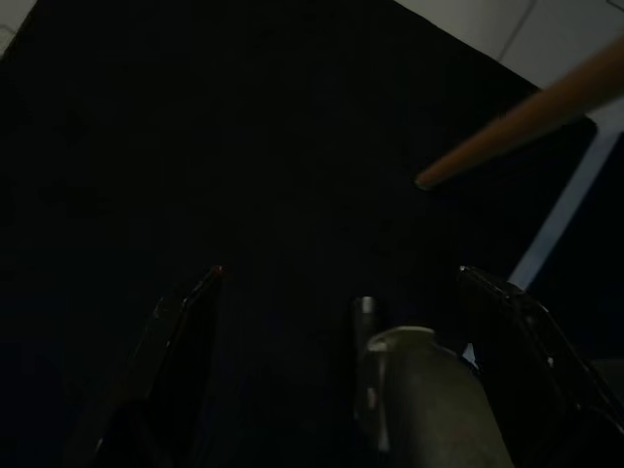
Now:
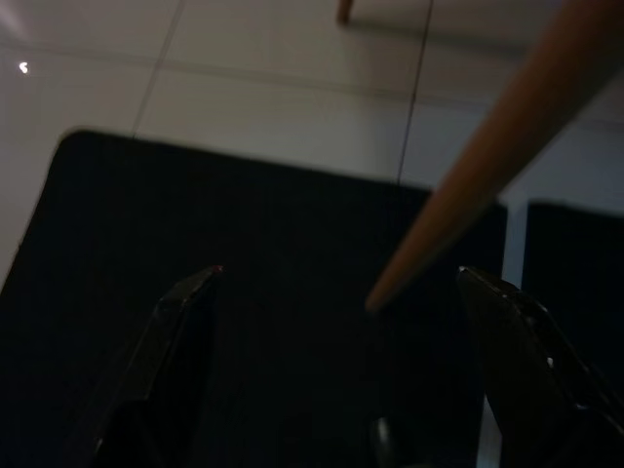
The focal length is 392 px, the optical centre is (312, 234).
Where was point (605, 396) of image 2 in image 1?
on the gripper
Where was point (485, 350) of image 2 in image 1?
on the gripper
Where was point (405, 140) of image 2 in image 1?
[525, 14]
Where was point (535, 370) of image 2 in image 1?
on the gripper
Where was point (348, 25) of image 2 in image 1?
out of view
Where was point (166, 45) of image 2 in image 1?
out of view
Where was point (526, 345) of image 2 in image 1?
on the gripper
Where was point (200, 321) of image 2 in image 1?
on the gripper
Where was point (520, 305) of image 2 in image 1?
on the gripper
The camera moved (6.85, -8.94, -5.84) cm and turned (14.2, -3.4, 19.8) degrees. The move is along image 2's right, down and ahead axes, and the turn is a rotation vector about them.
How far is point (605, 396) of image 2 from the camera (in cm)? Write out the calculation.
In image 1: it moves with the camera, so can't triangulate
Depth by eye ≈ 6.2 cm
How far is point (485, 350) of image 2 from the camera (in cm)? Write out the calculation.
In image 1: it moves with the camera, so can't triangulate
Depth by eye ≈ 9.2 cm
